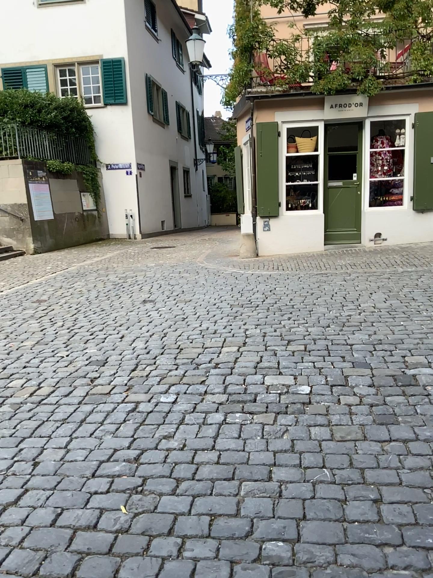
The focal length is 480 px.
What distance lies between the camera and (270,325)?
4.57m

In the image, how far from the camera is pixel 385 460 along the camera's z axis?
227 centimetres

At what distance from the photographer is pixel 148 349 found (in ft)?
13.5

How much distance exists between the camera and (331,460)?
230 cm

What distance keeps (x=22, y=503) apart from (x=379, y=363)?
8.07ft

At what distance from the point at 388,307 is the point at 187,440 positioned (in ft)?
10.1

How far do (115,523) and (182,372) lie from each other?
164cm

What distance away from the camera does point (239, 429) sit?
2670 mm

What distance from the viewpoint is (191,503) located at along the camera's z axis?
2.06m

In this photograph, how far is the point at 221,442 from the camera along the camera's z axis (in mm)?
2537

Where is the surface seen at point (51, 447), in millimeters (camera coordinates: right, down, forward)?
(-902, 870, 2611)

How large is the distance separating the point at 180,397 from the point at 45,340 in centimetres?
208

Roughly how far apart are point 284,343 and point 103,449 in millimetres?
1934

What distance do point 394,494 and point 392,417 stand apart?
2.26 feet

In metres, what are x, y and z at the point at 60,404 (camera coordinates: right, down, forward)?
(-1.03, 0.77, 3.16)

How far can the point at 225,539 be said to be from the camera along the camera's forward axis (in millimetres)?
1832

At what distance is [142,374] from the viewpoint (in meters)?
3.57

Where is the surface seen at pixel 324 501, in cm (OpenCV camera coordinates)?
(45, 90, 201)
